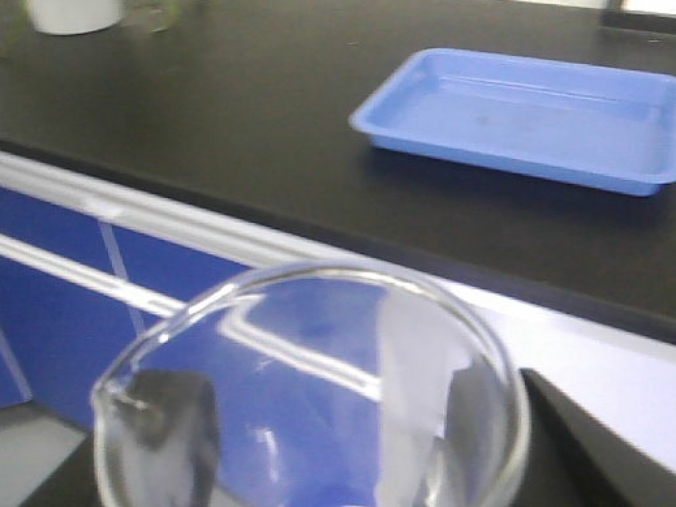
[request] Need depth of the point at (547, 121) from the camera.
[reply] 73.8 centimeters
[request] Is it the point at (11, 430) or the point at (625, 459) that's closer to the camera?
[reply] the point at (625, 459)
[request] Which of the point at (171, 189) and the point at (68, 346) is the camera farther from?
[reply] the point at (68, 346)
[request] Which is at a greater distance from the camera, the point at (404, 90) or the point at (624, 339)?
[reply] the point at (404, 90)
